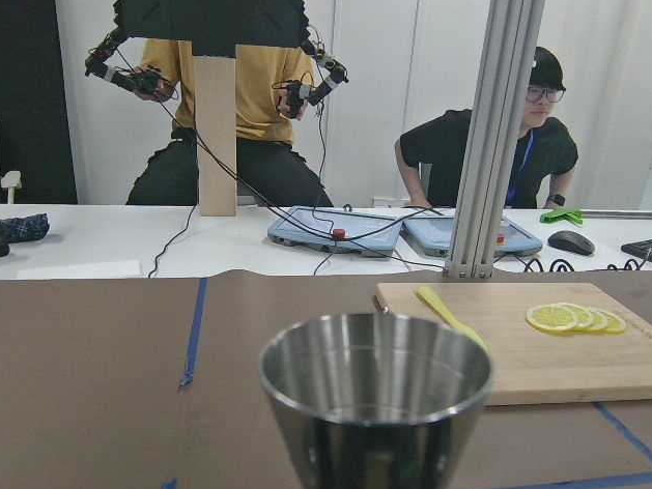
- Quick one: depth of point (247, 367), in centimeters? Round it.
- Estimated at 50 centimeters.
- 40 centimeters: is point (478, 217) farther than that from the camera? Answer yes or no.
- Yes.
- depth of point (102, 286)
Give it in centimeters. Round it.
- 65 centimeters.
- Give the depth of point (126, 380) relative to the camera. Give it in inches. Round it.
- Its depth is about 18 inches.
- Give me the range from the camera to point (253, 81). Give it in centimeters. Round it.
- I'd say 160 centimeters.
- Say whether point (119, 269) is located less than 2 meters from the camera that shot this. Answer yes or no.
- Yes.
